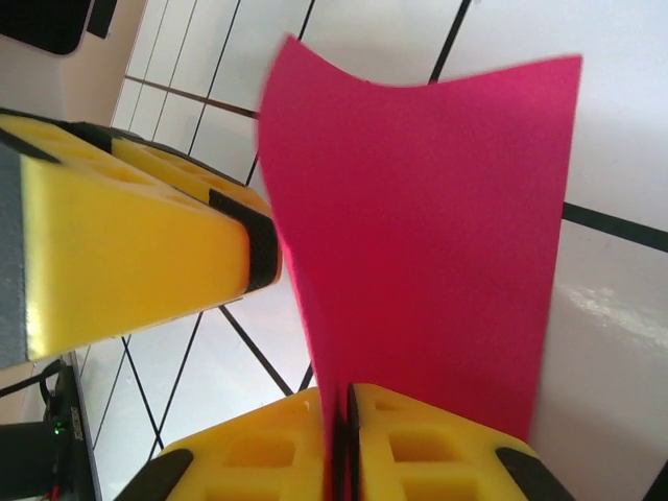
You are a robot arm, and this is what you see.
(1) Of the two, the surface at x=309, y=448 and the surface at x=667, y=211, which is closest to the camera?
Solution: the surface at x=309, y=448
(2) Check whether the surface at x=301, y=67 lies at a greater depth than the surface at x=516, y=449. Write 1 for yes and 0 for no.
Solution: 1
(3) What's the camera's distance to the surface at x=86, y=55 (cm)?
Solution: roughly 51.4cm
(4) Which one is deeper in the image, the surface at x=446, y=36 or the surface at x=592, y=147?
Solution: the surface at x=446, y=36
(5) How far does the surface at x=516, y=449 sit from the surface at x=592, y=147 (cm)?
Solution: roughly 7.4cm
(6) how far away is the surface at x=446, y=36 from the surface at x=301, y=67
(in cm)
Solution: roughly 7.7cm
